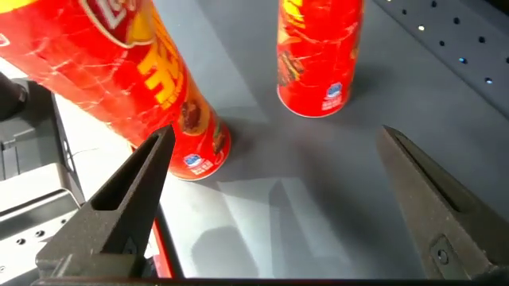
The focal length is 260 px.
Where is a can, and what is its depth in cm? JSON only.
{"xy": [319, 26], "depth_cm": 14.4}
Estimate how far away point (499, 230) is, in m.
0.07
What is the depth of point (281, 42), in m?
0.18
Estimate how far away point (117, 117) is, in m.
0.12
